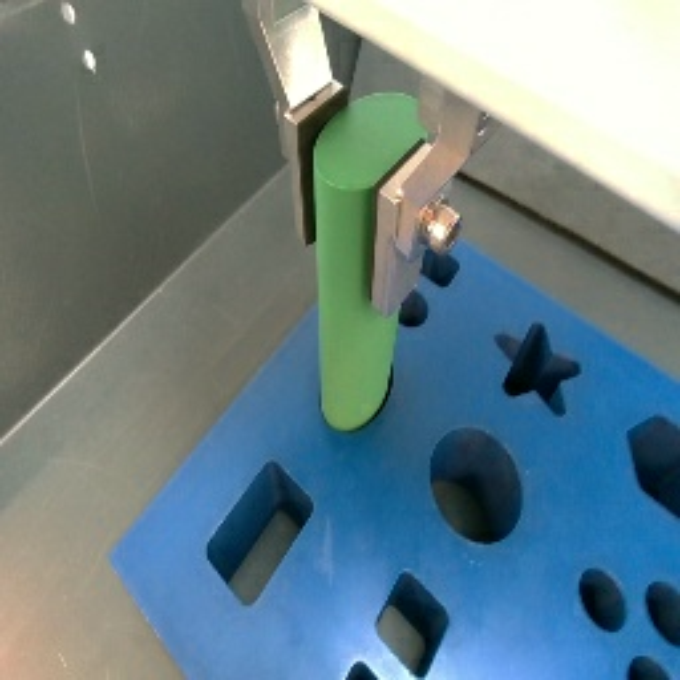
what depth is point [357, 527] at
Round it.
about 7 in

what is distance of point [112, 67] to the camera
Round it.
about 10 in

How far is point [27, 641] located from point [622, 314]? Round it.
about 16 in

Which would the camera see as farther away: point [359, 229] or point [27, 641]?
point [27, 641]

